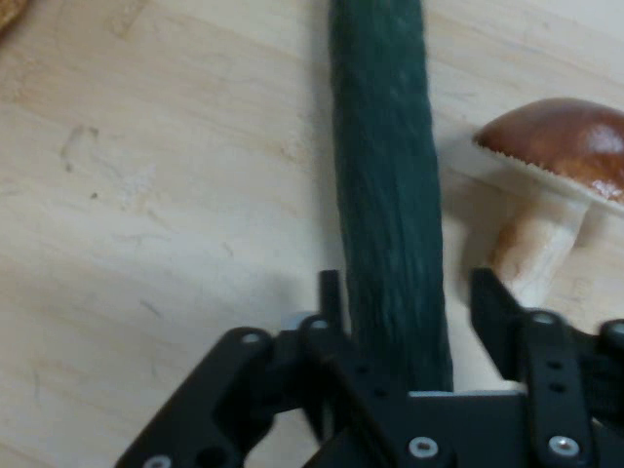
point x=49, y=157 or the mushroom @ x=560, y=165 nearer to camera -> mushroom @ x=560, y=165
Depth of point x=48, y=62 from the viewer? Answer in cm. Just the number. -> 25
I want to know how far the mushroom @ x=560, y=165 is from point x=174, y=254. Answer in cm. Just the number. -> 15
Guess how far point x=174, y=254 is from the lens. Answer in cm. Just the number. -> 23
Quick sanity check: point x=287, y=248 more than 50 centimetres out from the camera? -> no
Any idea how far point x=275, y=283 is from point x=49, y=157? Answer in cm. Just the number. -> 10
does the camera sit more than 40 centimetres from point x=88, y=169 -> no
What's the depth to point x=266, y=326? Answer in cm. Just the number. -> 23
